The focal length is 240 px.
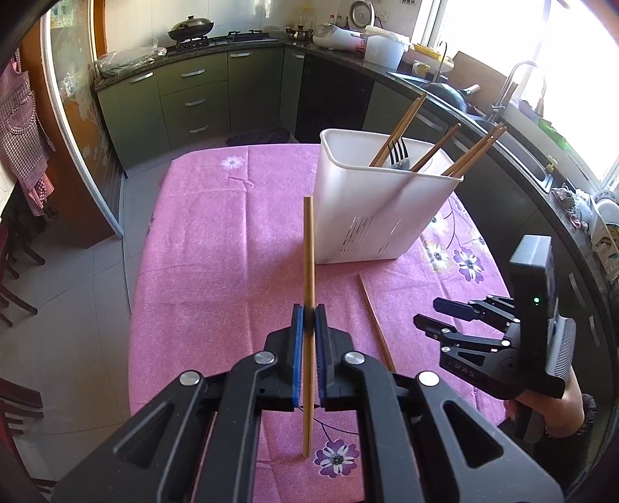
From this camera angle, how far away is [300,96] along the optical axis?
132.9cm

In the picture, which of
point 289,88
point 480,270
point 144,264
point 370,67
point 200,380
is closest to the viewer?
point 200,380

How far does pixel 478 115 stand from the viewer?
0.75m

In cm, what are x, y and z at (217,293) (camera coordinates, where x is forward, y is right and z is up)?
(26.9, -10.8, -4.8)

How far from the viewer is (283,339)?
0.09 metres

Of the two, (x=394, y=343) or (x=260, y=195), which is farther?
(x=260, y=195)

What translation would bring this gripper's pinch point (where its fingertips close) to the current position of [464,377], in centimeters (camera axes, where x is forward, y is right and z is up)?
(1.0, 12.7, -6.4)

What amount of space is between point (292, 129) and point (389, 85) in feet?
3.25

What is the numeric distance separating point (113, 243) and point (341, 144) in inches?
56.82

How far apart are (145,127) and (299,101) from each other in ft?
3.50

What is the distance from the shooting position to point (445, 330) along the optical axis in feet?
0.63

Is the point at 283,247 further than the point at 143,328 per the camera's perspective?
Yes

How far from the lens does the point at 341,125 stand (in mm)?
1143

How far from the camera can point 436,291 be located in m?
0.30

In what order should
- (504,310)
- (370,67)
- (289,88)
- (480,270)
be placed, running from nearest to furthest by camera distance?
1. (504,310)
2. (480,270)
3. (370,67)
4. (289,88)

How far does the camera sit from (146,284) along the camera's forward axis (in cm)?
25.8

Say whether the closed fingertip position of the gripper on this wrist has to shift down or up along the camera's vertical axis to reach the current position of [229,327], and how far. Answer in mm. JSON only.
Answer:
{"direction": "down", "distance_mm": 48}

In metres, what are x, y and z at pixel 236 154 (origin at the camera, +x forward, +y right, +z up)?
(0.421, -0.138, 0.193)

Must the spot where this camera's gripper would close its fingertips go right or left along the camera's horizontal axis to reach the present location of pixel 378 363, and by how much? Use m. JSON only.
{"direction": "right", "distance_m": 0.025}

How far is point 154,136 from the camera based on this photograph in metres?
1.26

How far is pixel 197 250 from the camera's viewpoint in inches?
11.67

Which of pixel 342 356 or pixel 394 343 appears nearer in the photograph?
pixel 342 356

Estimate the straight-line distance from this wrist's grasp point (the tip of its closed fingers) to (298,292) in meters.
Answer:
0.15

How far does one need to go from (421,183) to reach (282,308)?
0.654 feet

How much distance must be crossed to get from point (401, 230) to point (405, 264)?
8.2 centimetres

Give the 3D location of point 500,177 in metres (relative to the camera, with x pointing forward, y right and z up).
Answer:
(0.537, 0.607, 0.240)

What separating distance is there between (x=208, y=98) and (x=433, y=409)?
70.22 inches
